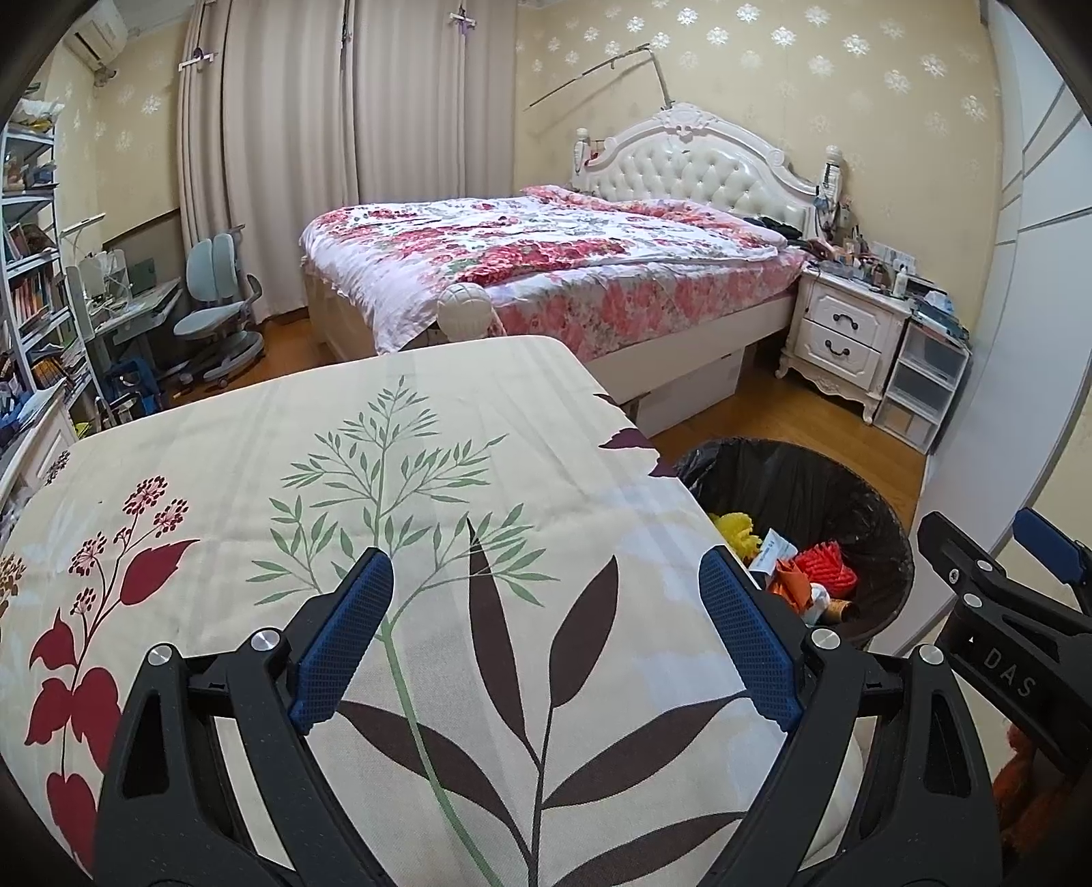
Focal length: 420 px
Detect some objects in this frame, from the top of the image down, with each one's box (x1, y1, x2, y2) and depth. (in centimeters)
1. blue-gray desk chair: [173, 233, 264, 388], 166.8 cm
2. white nightstand: [777, 269, 910, 424], 144.8 cm
3. white storage box: [635, 349, 744, 437], 135.6 cm
4. black trash bin: [676, 438, 914, 647], 41.4 cm
5. yellow yarn bundle: [709, 512, 762, 564], 37.6 cm
6. red yarn bundle: [793, 542, 858, 599], 35.7 cm

